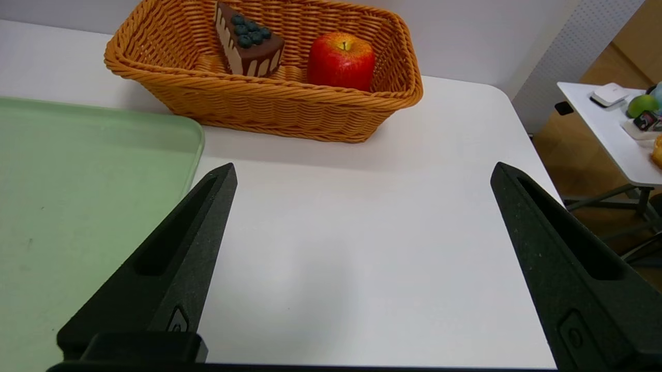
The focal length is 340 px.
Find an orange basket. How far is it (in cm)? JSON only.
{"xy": [268, 103], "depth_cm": 32.6}
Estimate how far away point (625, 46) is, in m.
2.697
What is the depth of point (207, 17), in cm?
42.2
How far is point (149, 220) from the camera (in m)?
0.290
